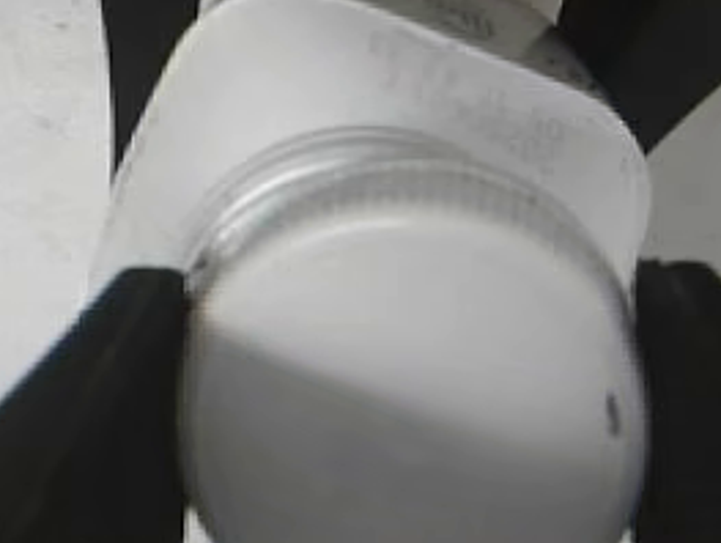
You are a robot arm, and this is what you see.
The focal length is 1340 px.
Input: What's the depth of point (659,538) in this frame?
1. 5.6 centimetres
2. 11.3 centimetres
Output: 2
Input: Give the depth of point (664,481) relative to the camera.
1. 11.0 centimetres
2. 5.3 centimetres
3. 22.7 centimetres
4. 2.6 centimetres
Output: 1
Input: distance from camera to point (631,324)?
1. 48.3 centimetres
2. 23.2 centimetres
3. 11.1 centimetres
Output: 3
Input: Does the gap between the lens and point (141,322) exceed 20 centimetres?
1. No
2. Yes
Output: 1
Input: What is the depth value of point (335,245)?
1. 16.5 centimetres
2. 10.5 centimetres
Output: 2
